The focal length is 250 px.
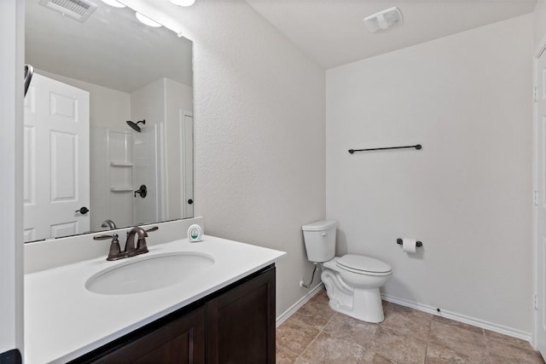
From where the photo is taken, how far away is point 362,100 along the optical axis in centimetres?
245

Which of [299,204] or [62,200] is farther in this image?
[299,204]

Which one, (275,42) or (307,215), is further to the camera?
(307,215)

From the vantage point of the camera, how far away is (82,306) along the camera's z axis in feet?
2.01

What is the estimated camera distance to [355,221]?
2498 millimetres

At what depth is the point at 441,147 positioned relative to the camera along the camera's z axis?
81.7 inches

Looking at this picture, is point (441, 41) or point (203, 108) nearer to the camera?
point (203, 108)

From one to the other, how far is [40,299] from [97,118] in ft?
2.27

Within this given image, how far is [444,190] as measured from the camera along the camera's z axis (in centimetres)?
207

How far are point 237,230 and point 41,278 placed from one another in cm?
96

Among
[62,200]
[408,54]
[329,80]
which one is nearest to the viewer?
[62,200]

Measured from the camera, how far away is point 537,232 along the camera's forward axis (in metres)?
1.68

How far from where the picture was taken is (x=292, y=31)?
6.60ft

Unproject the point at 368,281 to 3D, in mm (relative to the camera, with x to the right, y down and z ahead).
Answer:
(735, 772, 1952)

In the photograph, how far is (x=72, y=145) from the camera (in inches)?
37.7

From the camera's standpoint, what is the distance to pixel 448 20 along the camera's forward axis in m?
1.86

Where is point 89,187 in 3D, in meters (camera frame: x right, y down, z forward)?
(-0.74, 0.02, 1.01)

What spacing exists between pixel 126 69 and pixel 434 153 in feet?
7.37

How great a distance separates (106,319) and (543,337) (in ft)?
7.84

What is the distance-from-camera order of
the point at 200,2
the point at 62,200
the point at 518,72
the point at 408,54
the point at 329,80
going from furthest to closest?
the point at 329,80
the point at 408,54
the point at 518,72
the point at 200,2
the point at 62,200

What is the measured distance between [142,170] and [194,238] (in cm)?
40

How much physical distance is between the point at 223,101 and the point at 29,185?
0.99 meters

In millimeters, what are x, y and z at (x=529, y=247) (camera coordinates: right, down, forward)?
(1801, 462, 1774)
